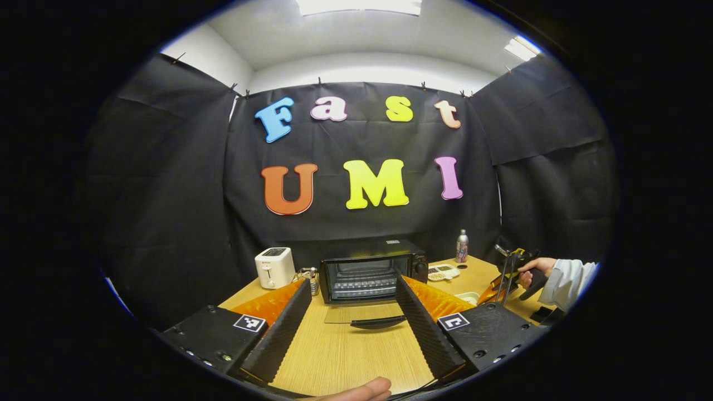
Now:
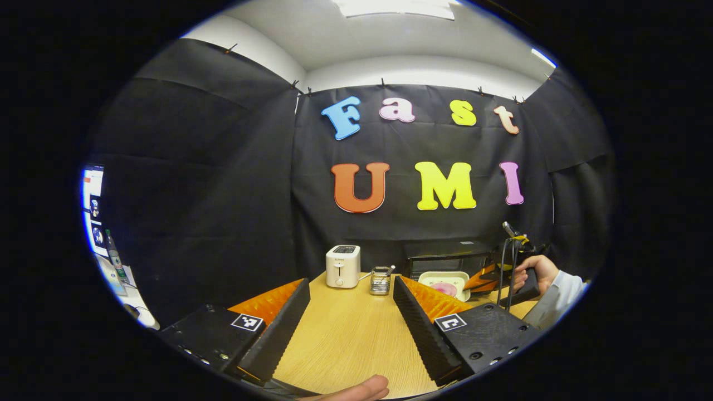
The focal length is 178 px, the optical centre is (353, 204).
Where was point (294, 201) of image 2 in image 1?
[228, 207]
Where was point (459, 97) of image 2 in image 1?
[398, 93]
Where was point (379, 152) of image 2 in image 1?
[307, 153]
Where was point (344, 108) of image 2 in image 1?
[277, 109]
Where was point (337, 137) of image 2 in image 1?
[268, 139]
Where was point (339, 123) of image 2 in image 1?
[271, 125]
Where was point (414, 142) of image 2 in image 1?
[344, 141]
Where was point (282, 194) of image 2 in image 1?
[216, 200]
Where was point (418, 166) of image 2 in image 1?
[346, 165]
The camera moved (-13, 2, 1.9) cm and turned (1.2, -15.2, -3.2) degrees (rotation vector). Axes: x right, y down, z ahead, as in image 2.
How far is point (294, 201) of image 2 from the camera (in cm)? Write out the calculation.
In image 1: (228, 207)
Lens distortion: too large to triangulate
Depth by eye ≈ 96.7 cm
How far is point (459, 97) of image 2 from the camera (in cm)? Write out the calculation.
In image 1: (398, 93)
Lens distortion: too large to triangulate
Depth by eye ≈ 86.4 cm
